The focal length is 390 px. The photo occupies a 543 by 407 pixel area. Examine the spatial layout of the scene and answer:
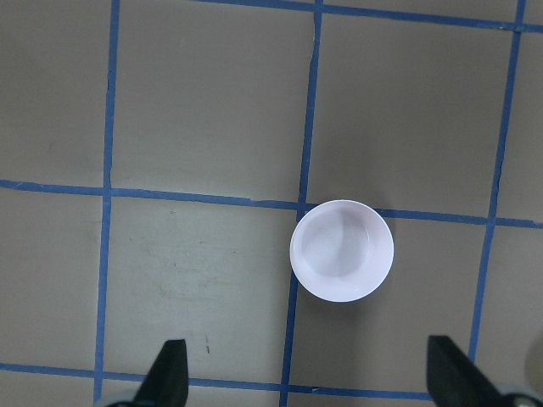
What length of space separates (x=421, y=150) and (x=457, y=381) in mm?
410

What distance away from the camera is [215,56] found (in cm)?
47.6

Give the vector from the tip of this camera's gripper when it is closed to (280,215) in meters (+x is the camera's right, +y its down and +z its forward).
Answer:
(-0.004, -0.044, 0.336)

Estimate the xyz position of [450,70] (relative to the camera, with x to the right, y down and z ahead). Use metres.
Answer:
(0.217, -0.165, 0.481)

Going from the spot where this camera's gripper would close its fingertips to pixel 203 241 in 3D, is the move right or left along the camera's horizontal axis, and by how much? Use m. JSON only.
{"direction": "left", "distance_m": 0.102}

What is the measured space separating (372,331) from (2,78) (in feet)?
1.833

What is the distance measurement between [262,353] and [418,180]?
0.299 m

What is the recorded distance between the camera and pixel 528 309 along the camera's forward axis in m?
0.512

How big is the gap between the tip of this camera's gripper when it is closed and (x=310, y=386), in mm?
402

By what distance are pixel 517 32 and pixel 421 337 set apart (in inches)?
15.70

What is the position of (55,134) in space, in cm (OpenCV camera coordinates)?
(-26.8, -8.7, 48.2)

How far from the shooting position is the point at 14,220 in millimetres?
491

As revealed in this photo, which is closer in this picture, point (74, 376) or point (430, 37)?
point (430, 37)

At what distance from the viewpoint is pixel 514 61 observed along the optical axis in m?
0.481

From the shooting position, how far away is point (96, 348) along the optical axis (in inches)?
20.03

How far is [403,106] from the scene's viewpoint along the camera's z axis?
0.485 m

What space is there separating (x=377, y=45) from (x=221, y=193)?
262mm

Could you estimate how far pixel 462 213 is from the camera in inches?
19.64

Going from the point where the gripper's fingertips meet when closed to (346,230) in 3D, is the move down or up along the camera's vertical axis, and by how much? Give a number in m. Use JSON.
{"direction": "up", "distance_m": 0.026}

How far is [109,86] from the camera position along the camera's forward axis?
47.8 cm

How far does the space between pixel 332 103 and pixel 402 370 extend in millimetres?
358

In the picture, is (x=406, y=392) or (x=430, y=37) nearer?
(x=430, y=37)

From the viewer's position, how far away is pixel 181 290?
1.652ft

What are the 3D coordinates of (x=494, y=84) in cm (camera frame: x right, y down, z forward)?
(27.2, -14.9, 48.4)
